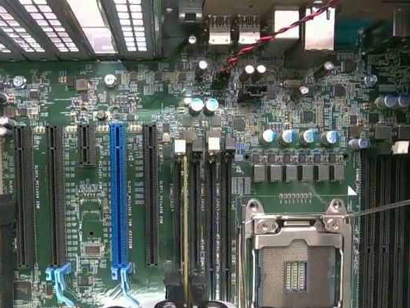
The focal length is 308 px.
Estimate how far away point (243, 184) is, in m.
0.20
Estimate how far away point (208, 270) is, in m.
0.20
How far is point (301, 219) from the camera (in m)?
0.20
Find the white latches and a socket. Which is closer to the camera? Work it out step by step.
White latches: pixel (181, 145), depth ≈ 18.1 cm
Socket: pixel (295, 269), depth ≈ 20.3 cm
Comparison: 18.1 < 20.3
Answer: white latches
